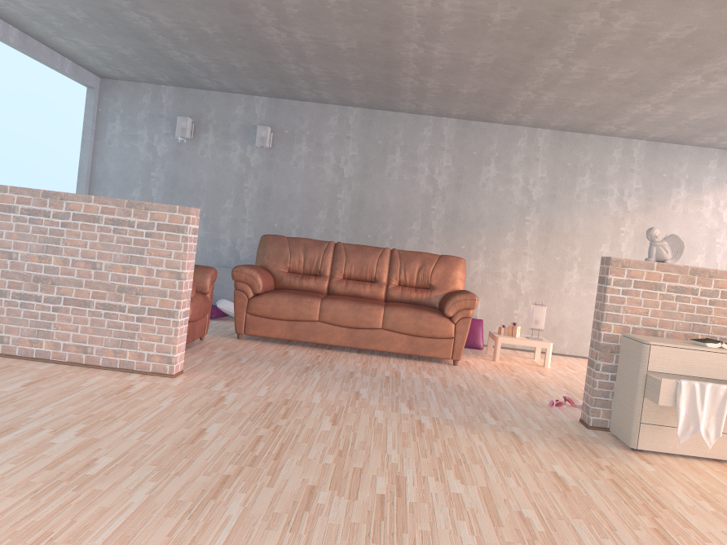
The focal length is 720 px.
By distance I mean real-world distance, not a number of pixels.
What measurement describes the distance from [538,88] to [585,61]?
3.14 ft

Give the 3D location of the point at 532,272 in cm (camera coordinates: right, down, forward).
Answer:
(188, 0, 799)

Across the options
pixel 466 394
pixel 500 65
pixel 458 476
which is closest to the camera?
pixel 458 476

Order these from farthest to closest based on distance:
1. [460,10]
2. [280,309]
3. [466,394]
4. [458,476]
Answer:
[280,309] → [466,394] → [460,10] → [458,476]

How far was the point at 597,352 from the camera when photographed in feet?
14.4

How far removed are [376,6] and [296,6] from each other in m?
0.56

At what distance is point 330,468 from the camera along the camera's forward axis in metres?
3.04

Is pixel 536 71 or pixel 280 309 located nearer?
pixel 536 71

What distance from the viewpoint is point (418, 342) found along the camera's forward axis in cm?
632

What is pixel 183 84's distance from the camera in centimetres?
790

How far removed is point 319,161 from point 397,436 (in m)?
4.87

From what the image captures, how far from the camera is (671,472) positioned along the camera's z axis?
3578mm

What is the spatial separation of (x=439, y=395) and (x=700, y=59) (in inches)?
114

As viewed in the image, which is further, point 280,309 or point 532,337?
point 532,337

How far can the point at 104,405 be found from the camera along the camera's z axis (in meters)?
3.64

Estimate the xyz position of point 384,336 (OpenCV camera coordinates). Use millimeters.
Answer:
(182, 557, 6328)

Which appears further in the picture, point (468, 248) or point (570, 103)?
point (468, 248)

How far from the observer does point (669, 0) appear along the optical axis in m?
3.91

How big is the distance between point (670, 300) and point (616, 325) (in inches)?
14.0

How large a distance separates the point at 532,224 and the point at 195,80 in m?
3.94

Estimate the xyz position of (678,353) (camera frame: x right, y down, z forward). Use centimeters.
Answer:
(171, 44, 389)

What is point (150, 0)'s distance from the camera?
5059 mm

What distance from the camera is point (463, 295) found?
629 cm
